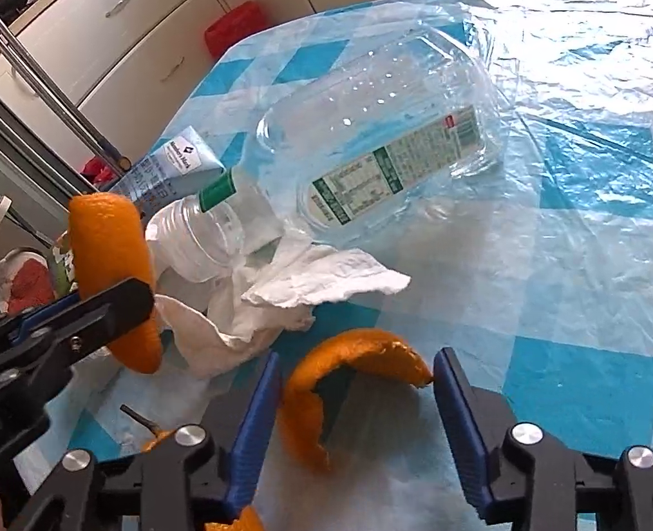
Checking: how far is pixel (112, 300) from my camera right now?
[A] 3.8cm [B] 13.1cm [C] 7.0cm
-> [B]
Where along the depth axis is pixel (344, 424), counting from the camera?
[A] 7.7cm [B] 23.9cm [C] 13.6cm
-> [C]
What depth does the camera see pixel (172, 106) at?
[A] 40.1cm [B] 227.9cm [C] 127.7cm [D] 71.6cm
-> [C]
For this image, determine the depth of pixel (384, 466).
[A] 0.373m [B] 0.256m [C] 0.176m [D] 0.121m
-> [D]
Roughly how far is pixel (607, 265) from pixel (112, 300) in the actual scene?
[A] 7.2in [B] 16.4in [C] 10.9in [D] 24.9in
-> [A]
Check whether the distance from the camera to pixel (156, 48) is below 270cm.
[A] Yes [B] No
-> [A]
